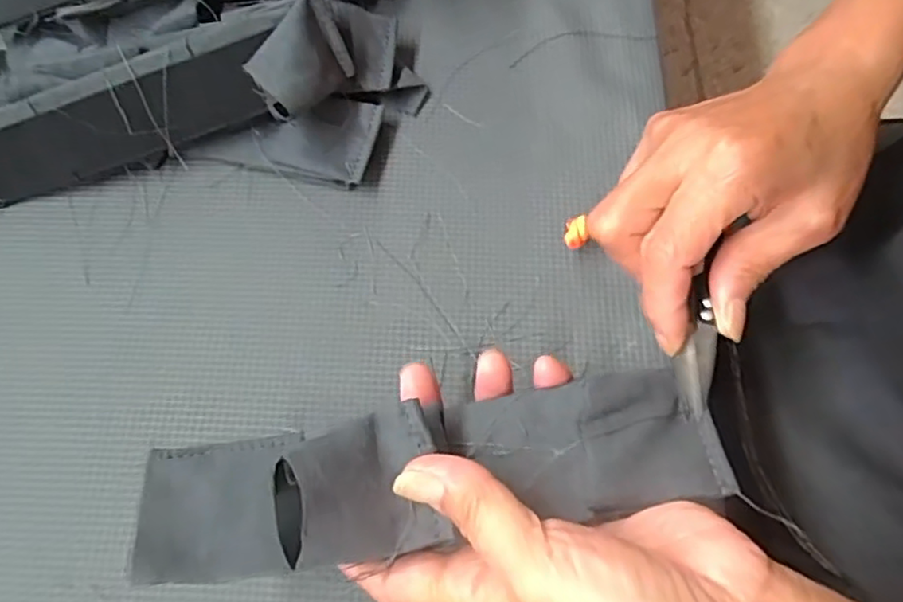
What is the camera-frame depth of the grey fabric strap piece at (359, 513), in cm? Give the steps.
Opposite edges: (136, 528), (714, 425)
Physical span parallel to the image plane ≈ 19.3 cm
Apparent span = √((714 − 136)² + (528 − 425)²) = 587 px
Focal length ≈ 640 px
Distance from the camera = focal length × physical span / apparent span = 640 × 19.3 / 587 = 21.0 cm
